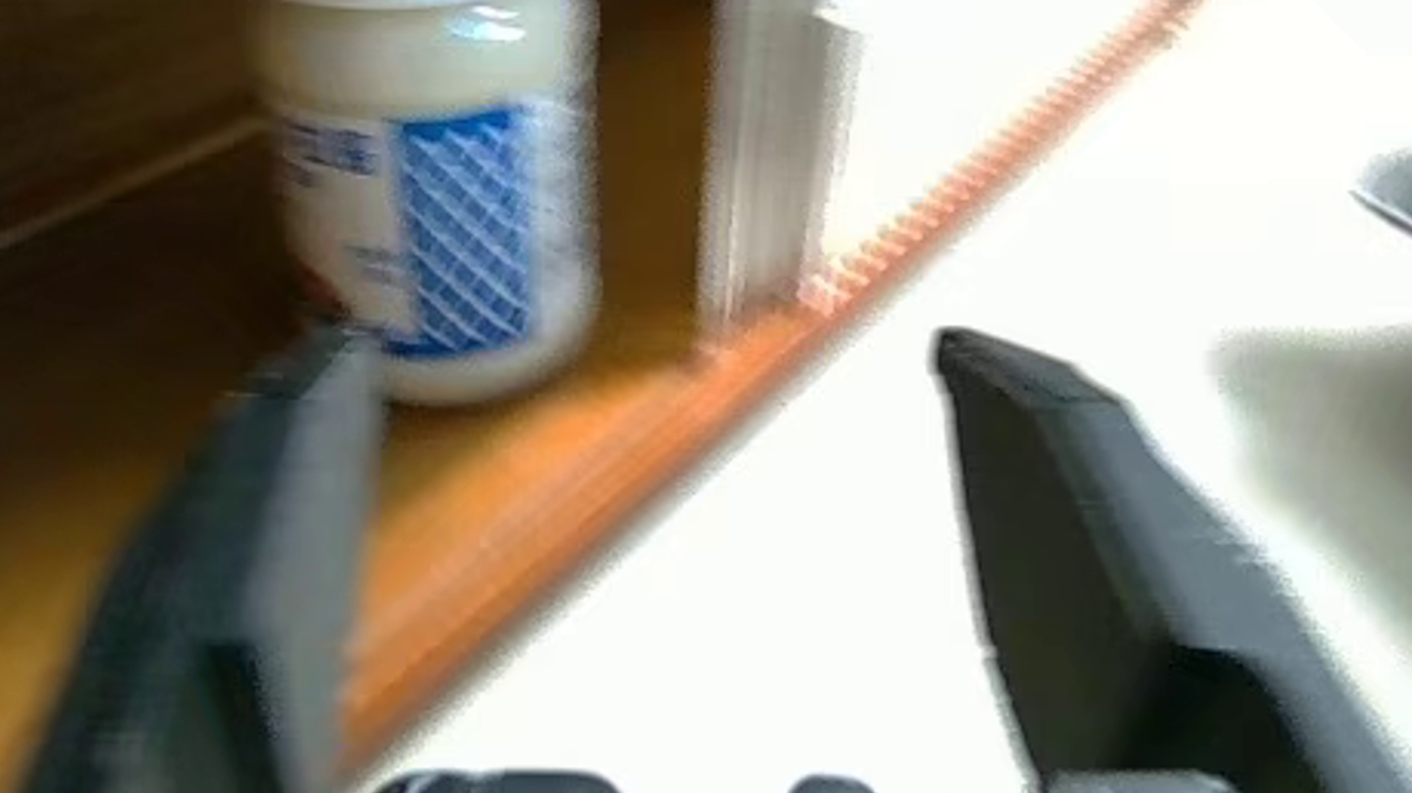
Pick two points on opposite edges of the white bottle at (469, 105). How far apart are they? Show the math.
Physical size ≈ 5.4 cm
Edge pixels: (278, 123), (591, 95)
Size in the image = √((591 - 278)² + (123 - 95)²) = 314 px
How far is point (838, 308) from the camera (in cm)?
23.6
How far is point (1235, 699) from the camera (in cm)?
7.4
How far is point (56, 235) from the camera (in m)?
0.267
